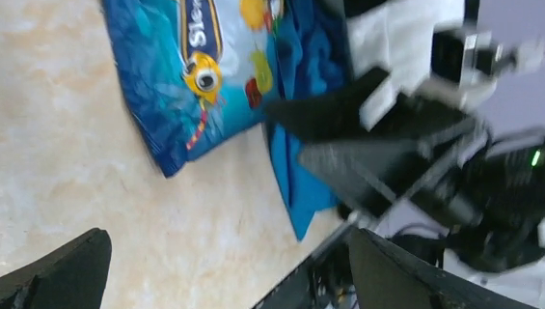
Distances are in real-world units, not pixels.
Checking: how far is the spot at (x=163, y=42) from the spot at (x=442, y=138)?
They're about 8.3in apart.

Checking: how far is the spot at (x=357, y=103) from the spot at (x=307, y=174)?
They're about 6.5in apart.

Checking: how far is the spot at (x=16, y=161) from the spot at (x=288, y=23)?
They're about 14.3in apart.

